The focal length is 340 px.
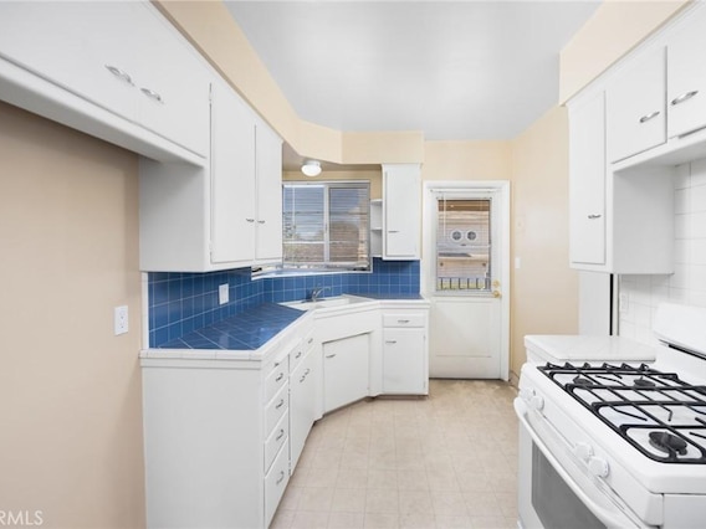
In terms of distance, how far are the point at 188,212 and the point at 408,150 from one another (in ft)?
7.35

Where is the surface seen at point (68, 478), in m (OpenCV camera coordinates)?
(-0.95, 0.72, 1.17)

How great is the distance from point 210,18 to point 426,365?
280cm

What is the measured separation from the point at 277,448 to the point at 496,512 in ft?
3.80

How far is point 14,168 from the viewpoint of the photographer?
1.02 meters

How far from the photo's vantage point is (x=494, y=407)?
2.84 meters

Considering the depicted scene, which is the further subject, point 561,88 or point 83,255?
point 561,88

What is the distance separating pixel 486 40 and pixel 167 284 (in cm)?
206

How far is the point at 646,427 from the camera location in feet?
2.86

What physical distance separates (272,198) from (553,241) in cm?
218

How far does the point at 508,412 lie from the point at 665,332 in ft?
5.62

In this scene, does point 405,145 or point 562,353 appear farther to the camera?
point 405,145

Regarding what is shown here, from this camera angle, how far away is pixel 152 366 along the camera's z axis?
150 centimetres

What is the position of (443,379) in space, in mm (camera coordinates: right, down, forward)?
(957, 1212, 3527)

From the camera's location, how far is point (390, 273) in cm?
350

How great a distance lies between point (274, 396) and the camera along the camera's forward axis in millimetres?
1646

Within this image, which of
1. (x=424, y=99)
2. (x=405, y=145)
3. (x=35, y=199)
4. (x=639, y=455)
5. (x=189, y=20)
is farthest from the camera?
(x=405, y=145)

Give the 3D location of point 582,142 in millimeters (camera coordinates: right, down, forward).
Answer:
(1167, -622, 1667)

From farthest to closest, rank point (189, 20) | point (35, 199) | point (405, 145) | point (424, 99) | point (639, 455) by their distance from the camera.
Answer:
point (405, 145)
point (424, 99)
point (189, 20)
point (35, 199)
point (639, 455)

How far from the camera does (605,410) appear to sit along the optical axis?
1.00 meters

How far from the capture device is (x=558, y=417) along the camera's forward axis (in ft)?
3.42

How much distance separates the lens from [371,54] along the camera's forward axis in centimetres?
191

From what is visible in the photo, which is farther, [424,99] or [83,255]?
[424,99]
